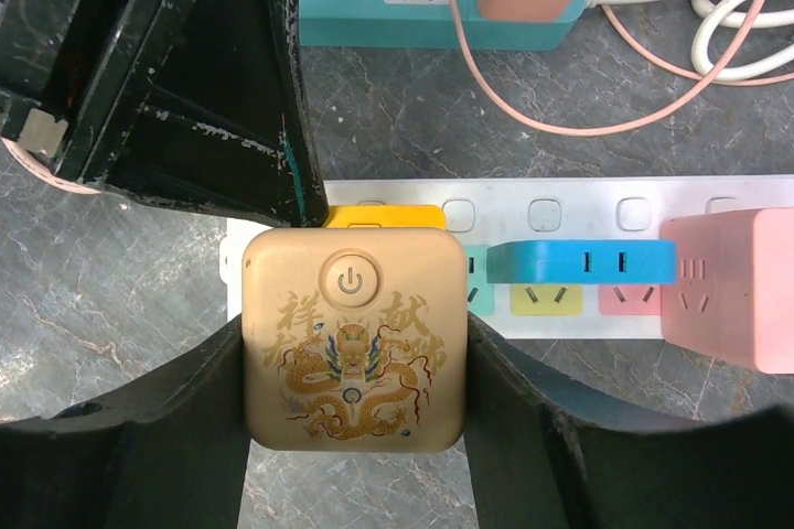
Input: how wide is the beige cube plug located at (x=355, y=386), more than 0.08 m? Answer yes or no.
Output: No.
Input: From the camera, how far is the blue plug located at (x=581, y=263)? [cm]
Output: 17.1
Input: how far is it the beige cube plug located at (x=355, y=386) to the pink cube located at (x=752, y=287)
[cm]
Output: 15.3
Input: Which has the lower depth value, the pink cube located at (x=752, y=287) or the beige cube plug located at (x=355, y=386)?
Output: beige cube plug
